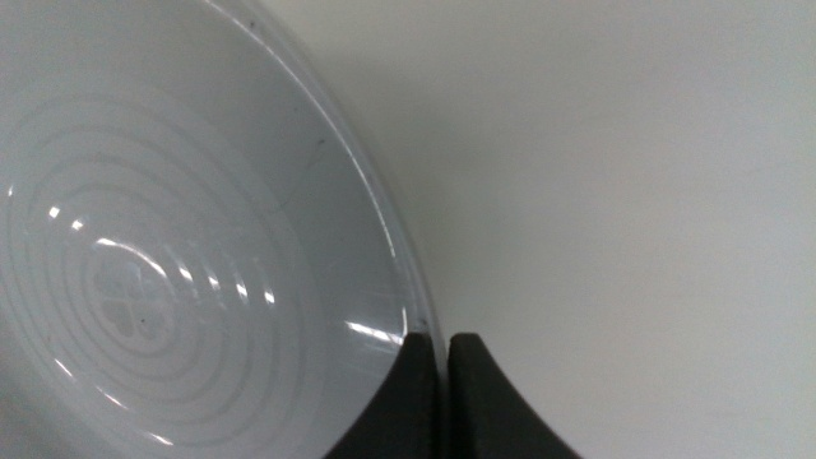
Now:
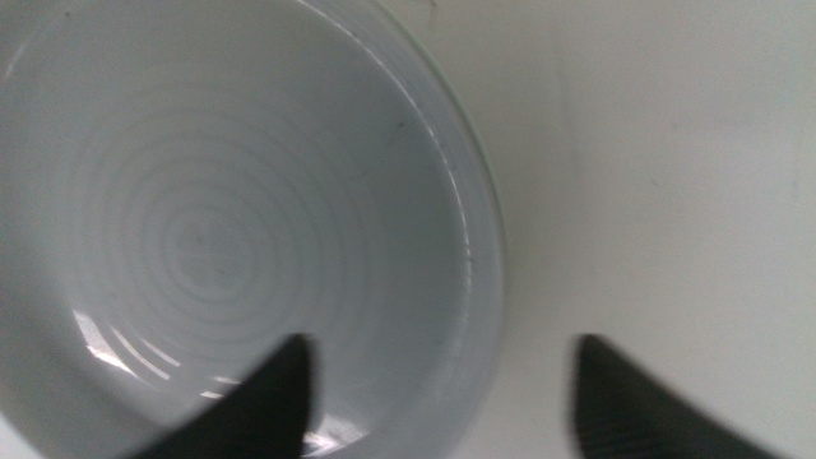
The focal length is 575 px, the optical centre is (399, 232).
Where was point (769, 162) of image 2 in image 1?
[560, 213]
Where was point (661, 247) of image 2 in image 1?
[506, 269]
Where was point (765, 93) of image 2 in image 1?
[551, 173]
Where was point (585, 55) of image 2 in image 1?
[448, 156]
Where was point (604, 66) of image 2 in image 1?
[459, 162]
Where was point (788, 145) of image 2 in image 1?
[569, 202]
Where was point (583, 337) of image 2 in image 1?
[467, 331]
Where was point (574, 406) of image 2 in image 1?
on the gripper
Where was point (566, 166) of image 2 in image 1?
[445, 221]
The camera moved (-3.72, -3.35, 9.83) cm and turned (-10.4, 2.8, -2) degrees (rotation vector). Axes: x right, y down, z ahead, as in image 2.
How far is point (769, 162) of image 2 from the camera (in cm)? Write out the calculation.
In image 1: (560, 213)
Lens distortion: small
With the camera's turn undone = (560, 213) rotated by (10.4, -2.8, 2) degrees = (536, 113)
Shift in x = 536 − 769 = -233 px
Pixels from centre = 536 − 399 = 137 px
Depth = (focal length × move right − pixels from centre × move ahead) ÷ shift = (575 × (-3.72) − 137 × 9.83) ÷ (-233) = (-2139 − 1346.71) ÷ (-233) = -3485.71 ÷ (-233) = 15.0 cm
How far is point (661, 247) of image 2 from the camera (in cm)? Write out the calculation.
In image 1: (506, 269)
Lens distortion: small
With the camera's turn undone = (506, 269) rotated by (10.4, -2.8, 2) degrees = (478, 168)
Shift in x = 478 − 661 = -183 px
Pixels from centre = 478 − 399 = 79 px
Depth = (focal length × move right − pixels from centre × move ahead) ÷ shift = (575 × (-3.72) − 79 × 9.83) ÷ (-183) = (-2139 − 776.57) ÷ (-183) = -2915.57 ÷ (-183) = 15.9 cm
